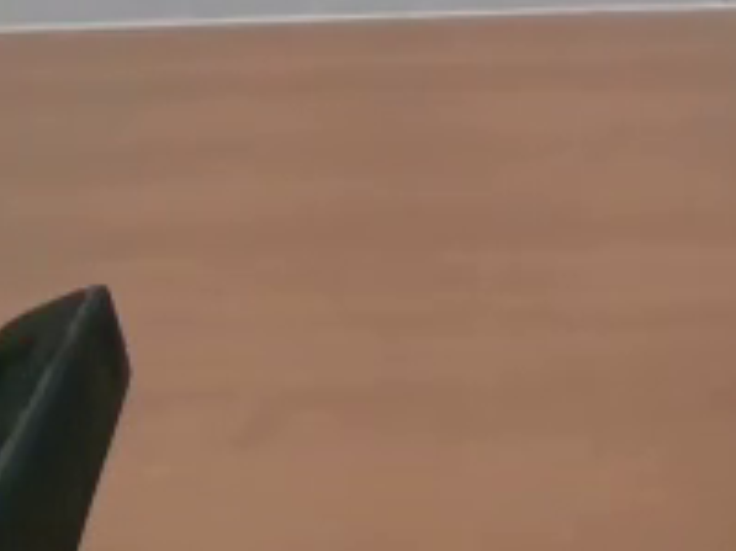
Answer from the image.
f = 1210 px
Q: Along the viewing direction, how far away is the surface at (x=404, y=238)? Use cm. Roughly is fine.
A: From the viewpoint of this photo, the surface at (x=404, y=238) is 62 centimetres away.
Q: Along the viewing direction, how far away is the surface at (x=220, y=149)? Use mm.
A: The z-distance from the camera to the surface at (x=220, y=149) is 728 millimetres.
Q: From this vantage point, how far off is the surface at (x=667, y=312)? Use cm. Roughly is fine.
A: Along the camera's viewing axis, the surface at (x=667, y=312) is 54 centimetres out.
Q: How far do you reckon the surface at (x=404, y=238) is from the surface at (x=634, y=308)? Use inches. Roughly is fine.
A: The straight-line distance between the surface at (x=404, y=238) and the surface at (x=634, y=308) is 5 inches.
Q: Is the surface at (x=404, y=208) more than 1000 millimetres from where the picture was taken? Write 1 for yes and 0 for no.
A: 0
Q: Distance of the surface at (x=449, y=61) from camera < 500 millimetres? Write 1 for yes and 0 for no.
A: 0
